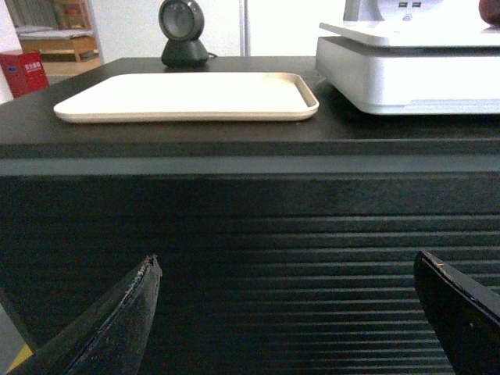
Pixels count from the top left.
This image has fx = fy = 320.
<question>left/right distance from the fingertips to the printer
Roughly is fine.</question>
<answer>Right: 14 cm</answer>
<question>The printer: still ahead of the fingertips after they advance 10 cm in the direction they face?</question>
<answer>Yes</answer>
